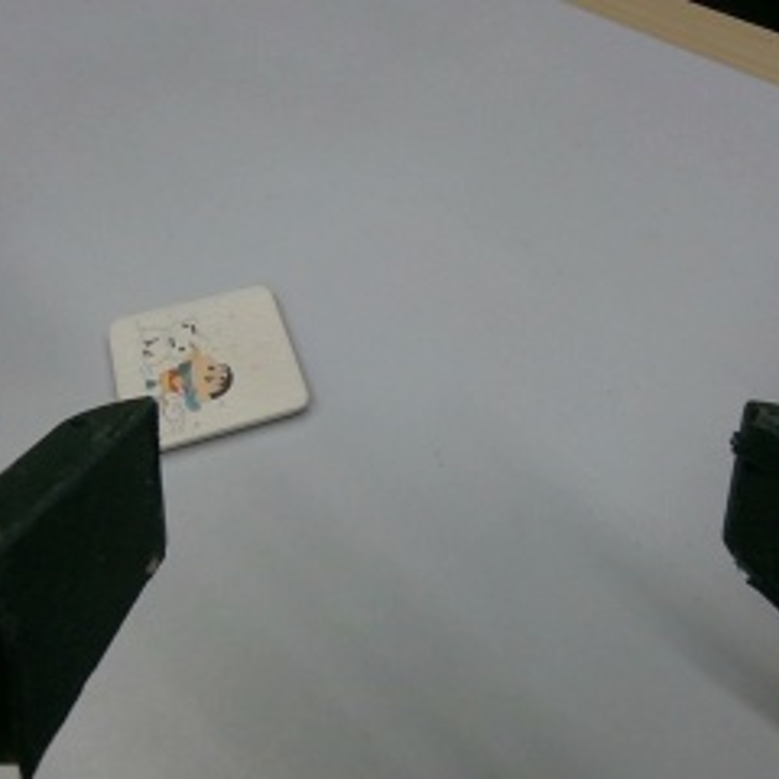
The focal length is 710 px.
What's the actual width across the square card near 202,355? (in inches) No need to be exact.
In reality, the square card near 202,355 is 2 in wide.
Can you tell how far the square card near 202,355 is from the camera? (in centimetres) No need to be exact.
The square card near 202,355 lies at roughly 23 cm from the camera.
